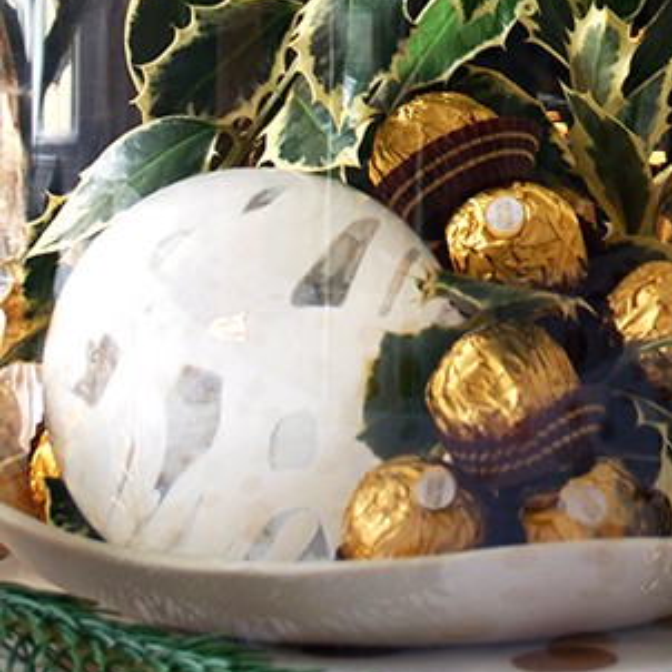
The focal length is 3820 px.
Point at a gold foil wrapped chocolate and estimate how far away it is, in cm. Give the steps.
Pixel: (512, 406)
Edge pixels: (441, 357), (588, 459)
Size in pixels = √((588 - 441)² + (459 - 357)²) = 179 px
Actual size ≈ 3.5 cm
Distance from the camera = focal length · actual size / size in pixels = 3820 · 3.5 / 179 = 74.7 cm
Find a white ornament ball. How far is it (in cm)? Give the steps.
Pixel: (230, 361)
Edge pixels: (114, 544), (341, 183)
Size in pixels = √((341 - 114)² + (544 - 183)²) = 426 px
Actual size ≈ 8.4 cm
Distance from the camera = focal length · actual size / size in pixels = 3820 · 8.4 / 426 = 75.3 cm
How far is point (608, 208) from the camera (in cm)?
78.1
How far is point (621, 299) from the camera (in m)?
0.76
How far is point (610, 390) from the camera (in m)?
0.75
